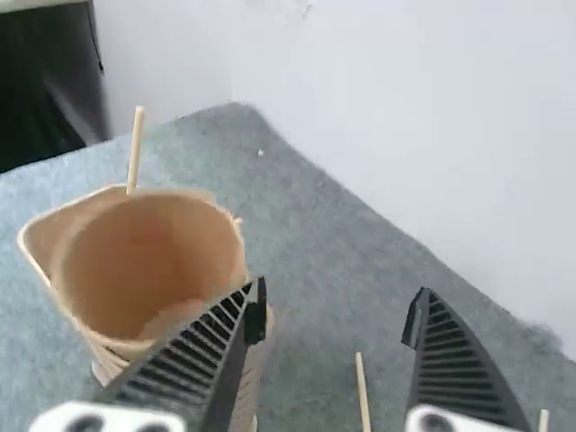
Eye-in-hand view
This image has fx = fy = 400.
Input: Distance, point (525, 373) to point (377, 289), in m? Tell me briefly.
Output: Somewhere around 0.151 metres.
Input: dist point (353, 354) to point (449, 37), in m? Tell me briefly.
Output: 0.291 metres or so.
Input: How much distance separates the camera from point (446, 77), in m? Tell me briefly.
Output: That's 0.368 metres.
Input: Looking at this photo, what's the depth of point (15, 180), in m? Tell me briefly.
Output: Roughly 0.484 metres from the viewpoint.
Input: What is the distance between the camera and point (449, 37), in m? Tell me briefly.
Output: I'd say 0.351 metres.
